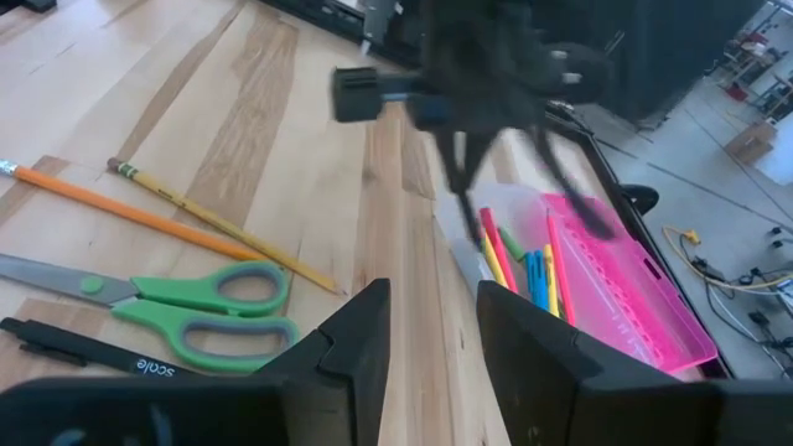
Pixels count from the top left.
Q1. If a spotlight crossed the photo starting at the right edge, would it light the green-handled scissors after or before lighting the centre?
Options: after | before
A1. after

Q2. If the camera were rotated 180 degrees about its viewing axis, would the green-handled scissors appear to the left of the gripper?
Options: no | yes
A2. no

